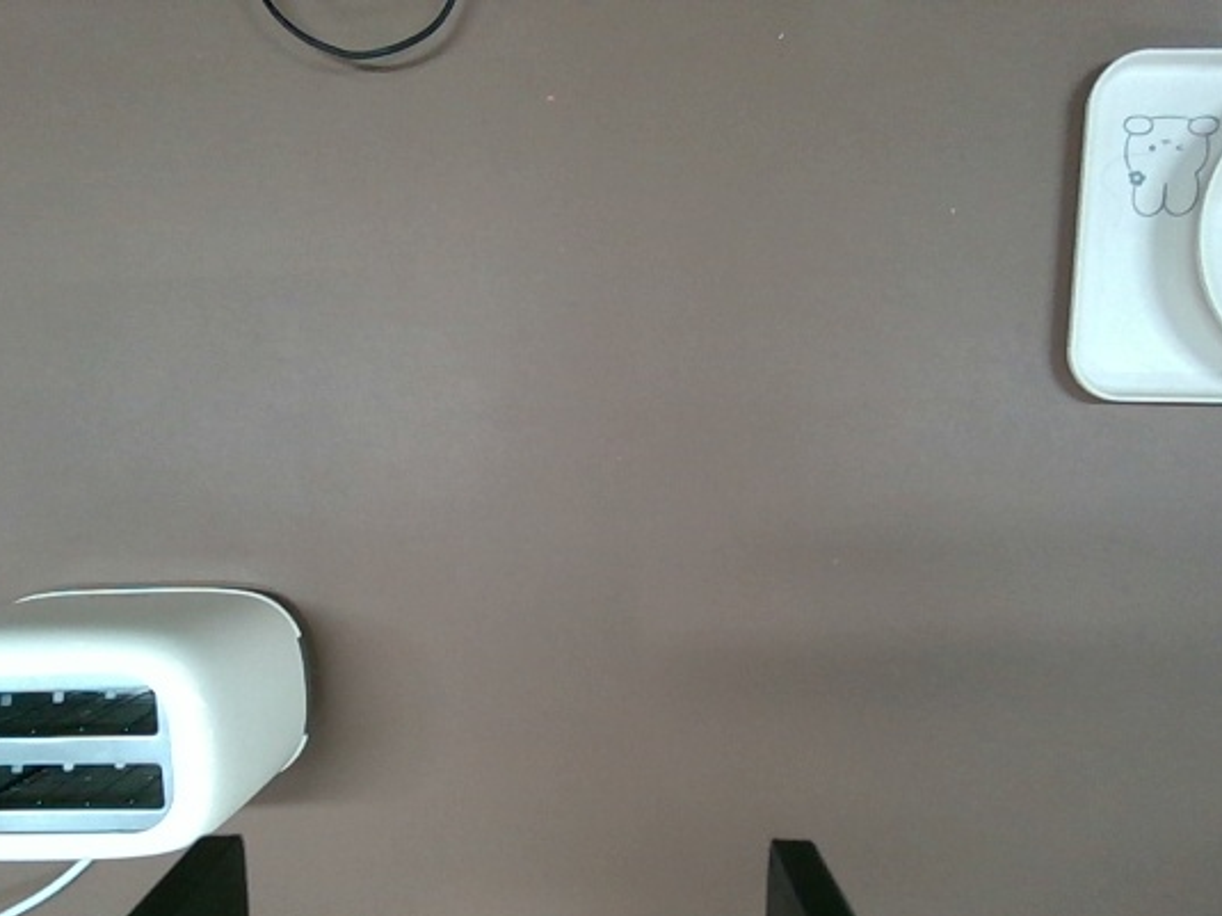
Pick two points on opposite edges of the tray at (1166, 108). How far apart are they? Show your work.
Physical size ≈ 22.1 cm
Opposite edges: (1177, 51), (1177, 400)
Size in the image = 400 - 51 = 349 px
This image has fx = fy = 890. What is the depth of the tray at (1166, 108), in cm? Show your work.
Distance = focal length · physical size / size in the image = 890 · 22.1 / 349 = 56.4 cm
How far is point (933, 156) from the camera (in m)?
0.578
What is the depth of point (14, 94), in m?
0.592
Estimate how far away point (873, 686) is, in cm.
61.4
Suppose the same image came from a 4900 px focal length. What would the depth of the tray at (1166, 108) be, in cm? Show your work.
Distance = focal length · physical size / size in the image = 4900 · 22.1 / 349 = 310.3 cm
